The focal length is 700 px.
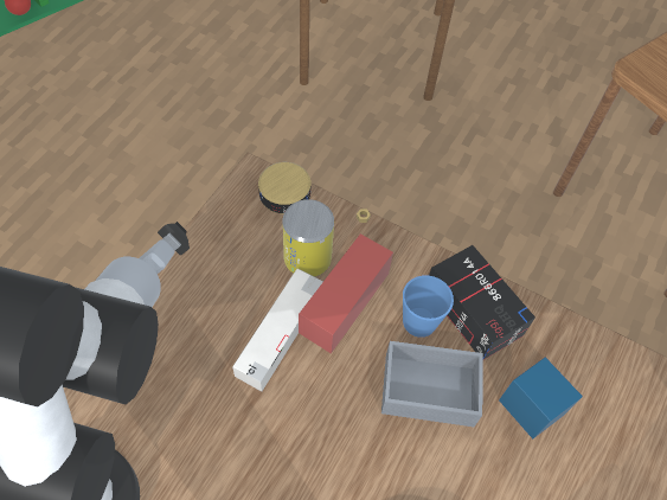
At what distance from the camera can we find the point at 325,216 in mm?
1005

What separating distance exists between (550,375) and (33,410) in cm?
63.2

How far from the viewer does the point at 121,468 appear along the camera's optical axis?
2.892 feet

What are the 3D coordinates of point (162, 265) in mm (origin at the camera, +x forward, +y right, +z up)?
(838, -207, -19)

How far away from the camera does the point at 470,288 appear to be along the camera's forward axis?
100.6cm

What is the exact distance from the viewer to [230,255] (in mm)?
1092

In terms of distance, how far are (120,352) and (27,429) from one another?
10.7 centimetres

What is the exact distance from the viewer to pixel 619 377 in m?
1.017

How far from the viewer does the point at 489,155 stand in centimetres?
204.7

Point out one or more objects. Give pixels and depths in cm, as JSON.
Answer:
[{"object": "box", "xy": [275, 332], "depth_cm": 98.6}, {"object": "can", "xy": [308, 237], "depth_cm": 98.5}, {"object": "tray", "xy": [433, 384], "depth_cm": 99.5}]

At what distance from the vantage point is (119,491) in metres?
0.867

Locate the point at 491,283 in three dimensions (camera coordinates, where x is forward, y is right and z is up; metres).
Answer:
(1.012, 0.220, -0.047)

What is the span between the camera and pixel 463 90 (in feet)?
7.136

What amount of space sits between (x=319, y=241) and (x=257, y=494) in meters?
0.349
